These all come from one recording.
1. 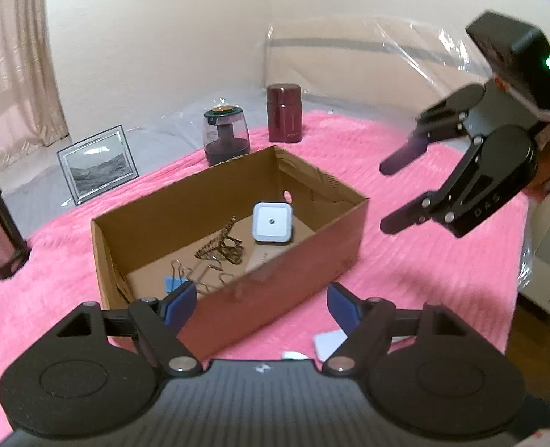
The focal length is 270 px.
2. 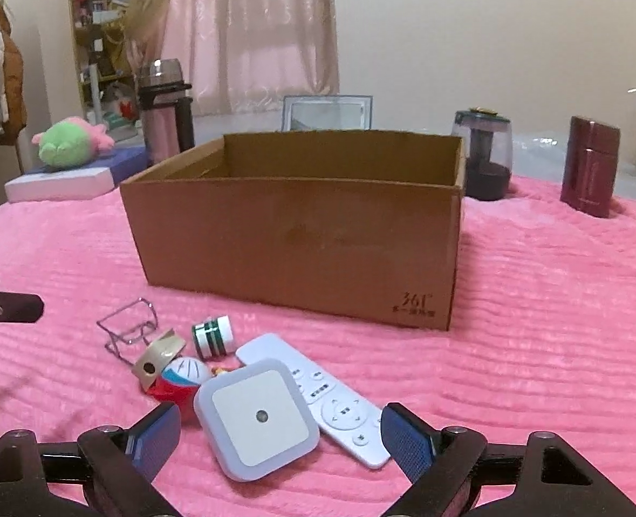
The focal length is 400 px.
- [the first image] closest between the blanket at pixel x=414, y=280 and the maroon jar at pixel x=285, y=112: The blanket
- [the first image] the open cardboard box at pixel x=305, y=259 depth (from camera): 302 mm
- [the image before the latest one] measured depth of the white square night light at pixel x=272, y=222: 441 mm
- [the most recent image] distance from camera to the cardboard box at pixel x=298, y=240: 340 mm
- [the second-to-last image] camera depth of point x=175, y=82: 1190 mm
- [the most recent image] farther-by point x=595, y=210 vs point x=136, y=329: 281 mm
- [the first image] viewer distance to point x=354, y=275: 396 mm
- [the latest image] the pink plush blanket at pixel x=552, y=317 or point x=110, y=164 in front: The pink plush blanket at pixel x=552, y=317
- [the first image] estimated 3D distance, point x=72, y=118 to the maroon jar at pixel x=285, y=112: 962 mm
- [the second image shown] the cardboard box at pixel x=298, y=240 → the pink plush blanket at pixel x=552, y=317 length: 263 mm
